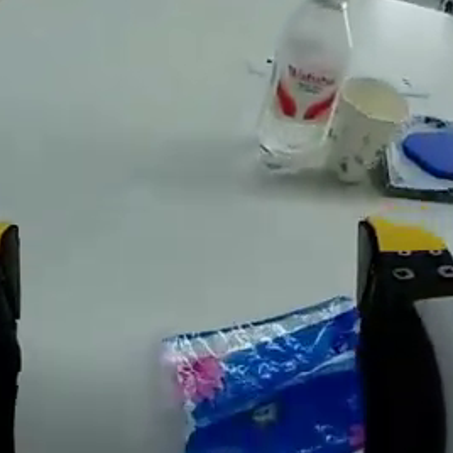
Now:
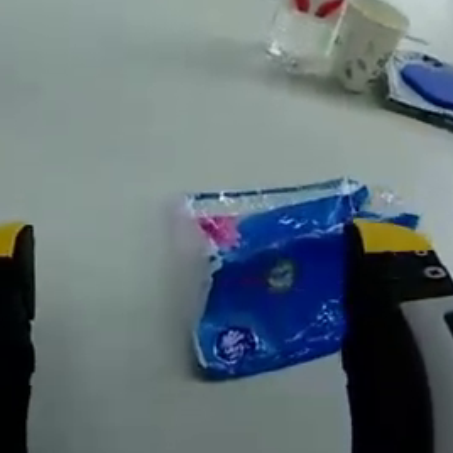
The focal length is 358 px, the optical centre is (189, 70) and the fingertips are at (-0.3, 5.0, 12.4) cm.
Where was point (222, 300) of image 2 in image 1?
[205, 440]
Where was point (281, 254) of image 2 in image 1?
[264, 400]
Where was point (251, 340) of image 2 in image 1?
out of view
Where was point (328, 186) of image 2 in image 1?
[319, 309]
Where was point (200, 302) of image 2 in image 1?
out of view
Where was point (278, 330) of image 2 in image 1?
out of view
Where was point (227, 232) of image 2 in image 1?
[209, 374]
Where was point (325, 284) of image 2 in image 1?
[314, 412]
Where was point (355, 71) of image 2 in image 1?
[351, 165]
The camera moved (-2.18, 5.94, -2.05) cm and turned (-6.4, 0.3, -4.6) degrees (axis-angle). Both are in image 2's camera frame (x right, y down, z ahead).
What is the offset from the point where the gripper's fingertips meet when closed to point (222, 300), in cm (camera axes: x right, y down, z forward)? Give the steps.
Match in image 1: (205, 440)
Lens distortion: too large to triangulate
Depth by eye ≈ 13.9 cm
Right of the camera ≈ 1.5 cm
Down from the camera ≈ 10.5 cm
From the fingertips = (right, down, depth) - fingertips = (1.5, 10.5, 13.9) - (-0.3, 5.0, 12.4) = (1.8, 5.5, 1.5) cm
Between the fingers? no
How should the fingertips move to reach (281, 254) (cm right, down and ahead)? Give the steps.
Match in image 1: (264, 400)
Lens distortion: too large to triangulate
Depth by eye ≈ 14.8 cm
Right of the camera ≈ 4.3 cm
Down from the camera ≈ 8.6 cm
From the fingertips = (right, down, depth) - fingertips = (4.3, 8.6, 14.8) - (-0.3, 5.0, 12.4) = (4.6, 3.6, 2.4) cm
Between the fingers? no
